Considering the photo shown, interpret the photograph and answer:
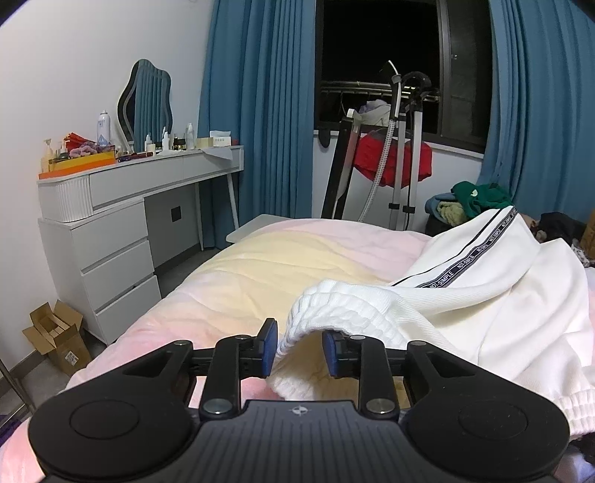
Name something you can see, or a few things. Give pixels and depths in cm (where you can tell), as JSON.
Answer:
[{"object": "bed", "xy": [260, 268], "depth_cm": 40.2}, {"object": "white garment", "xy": [521, 312]}, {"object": "cardboard box", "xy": [60, 342]}]

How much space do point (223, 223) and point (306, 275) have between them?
174.1cm

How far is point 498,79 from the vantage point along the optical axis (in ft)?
3.36

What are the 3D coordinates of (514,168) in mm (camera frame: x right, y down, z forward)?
(1306, -543, 1220)

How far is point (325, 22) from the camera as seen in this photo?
5.046ft

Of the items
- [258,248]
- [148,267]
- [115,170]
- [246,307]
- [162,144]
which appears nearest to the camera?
[246,307]

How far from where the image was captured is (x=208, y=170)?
143.8cm

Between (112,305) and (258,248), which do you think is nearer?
(258,248)

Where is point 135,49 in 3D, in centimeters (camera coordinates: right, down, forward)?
(-92.9, -121.7, 105.5)

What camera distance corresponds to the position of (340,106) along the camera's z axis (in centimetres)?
183.7

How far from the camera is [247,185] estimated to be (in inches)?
73.44

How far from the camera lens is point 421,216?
1594 mm

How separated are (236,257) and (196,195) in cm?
169.3

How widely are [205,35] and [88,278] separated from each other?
1.87 metres

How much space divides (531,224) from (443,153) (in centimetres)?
70.2

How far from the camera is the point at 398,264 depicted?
0.43 meters

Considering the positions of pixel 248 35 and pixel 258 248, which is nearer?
pixel 258 248

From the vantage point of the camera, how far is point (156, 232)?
64.92 inches
